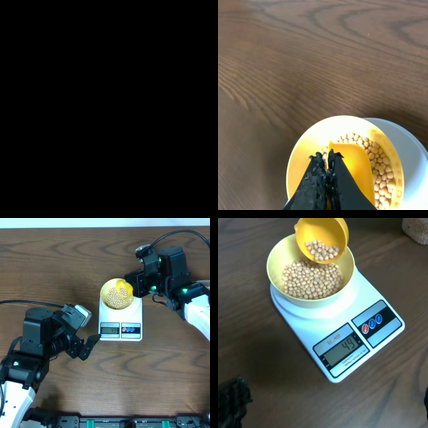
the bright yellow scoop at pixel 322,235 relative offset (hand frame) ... left by 2.3 centimetres, up by 6.7 centimetres and forward by 21.7 centimetres
